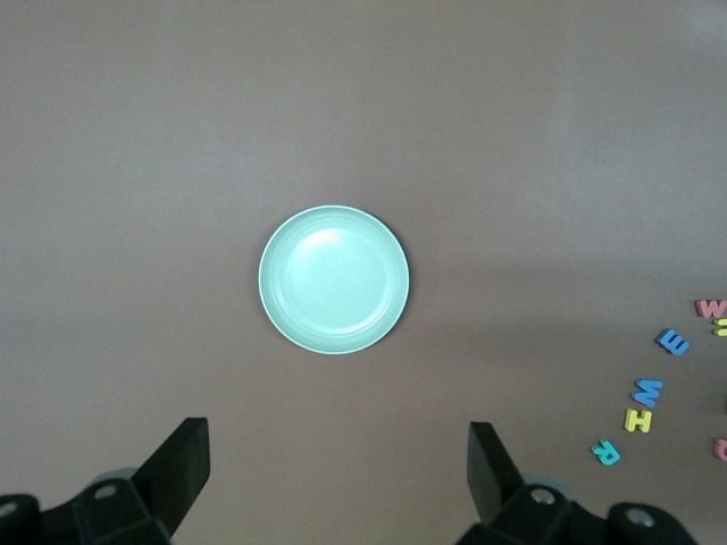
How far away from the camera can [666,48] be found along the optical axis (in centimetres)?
56.4

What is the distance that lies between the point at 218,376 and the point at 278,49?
455mm

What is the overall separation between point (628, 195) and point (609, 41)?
201 millimetres

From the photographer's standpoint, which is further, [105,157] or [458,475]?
[458,475]

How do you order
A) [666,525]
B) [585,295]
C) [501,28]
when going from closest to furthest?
[666,525] < [501,28] < [585,295]

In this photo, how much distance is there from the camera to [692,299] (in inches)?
23.73

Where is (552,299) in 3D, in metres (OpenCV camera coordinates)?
(0.256, 0.030, 0.606)

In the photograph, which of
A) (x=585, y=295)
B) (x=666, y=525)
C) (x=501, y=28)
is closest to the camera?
(x=666, y=525)

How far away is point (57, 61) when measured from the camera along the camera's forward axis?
582mm

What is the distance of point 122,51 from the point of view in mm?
578

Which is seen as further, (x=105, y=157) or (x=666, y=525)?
(x=105, y=157)

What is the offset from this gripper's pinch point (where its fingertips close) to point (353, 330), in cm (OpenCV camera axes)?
(-0.8, 1.2, 44.3)

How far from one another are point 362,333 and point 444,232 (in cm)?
17.7

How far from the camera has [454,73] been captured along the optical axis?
22.56 inches

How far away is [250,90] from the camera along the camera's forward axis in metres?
0.581

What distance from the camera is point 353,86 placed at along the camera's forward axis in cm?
57.8

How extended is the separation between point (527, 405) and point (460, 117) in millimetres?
411

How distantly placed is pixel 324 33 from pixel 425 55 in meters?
0.135

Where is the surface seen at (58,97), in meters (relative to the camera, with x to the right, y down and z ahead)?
(-0.415, -0.243, 0.587)

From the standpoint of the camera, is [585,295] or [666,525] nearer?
[666,525]

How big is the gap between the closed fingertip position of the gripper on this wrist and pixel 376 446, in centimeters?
50.9

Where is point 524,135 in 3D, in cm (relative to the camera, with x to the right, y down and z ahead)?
(20.8, -18.8, 58.1)

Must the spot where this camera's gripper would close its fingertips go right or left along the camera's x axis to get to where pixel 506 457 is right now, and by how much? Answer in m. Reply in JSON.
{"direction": "right", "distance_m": 0.050}

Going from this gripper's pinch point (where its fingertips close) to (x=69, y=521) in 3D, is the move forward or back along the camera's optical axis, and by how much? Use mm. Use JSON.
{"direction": "back", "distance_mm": 61}

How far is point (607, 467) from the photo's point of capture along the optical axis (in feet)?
2.085

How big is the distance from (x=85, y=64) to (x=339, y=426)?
60.3cm

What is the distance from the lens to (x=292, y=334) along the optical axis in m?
0.600
